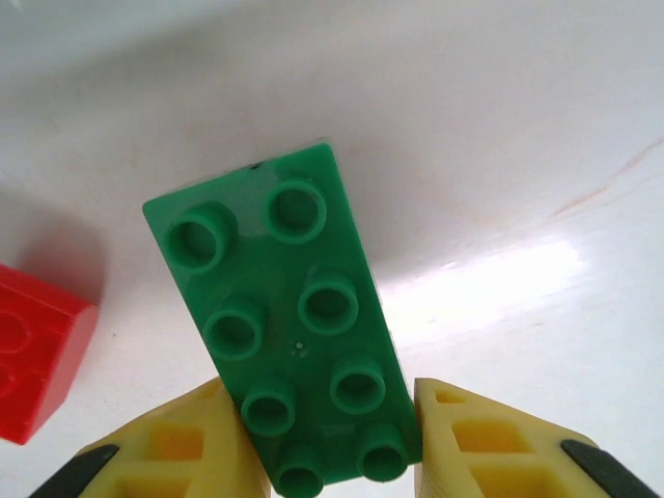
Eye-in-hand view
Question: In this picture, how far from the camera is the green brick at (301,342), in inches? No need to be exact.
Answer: 3

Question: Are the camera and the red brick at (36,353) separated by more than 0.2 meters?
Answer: no

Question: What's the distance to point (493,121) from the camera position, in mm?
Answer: 112

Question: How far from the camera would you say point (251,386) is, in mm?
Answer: 73

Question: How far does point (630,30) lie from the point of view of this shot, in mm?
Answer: 105

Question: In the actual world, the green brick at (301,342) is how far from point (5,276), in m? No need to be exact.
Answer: 0.08

